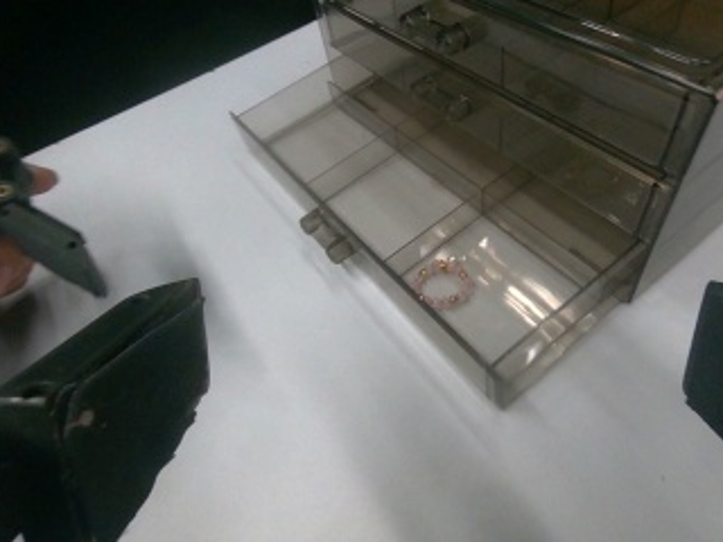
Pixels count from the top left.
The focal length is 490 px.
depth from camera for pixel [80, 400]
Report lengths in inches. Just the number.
2.3
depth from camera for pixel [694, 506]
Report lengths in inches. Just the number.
6.2
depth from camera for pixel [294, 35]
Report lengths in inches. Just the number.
16.1
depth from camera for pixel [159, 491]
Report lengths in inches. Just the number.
7.9
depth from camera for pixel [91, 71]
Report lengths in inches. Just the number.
15.0
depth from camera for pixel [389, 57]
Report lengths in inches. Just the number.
10.1
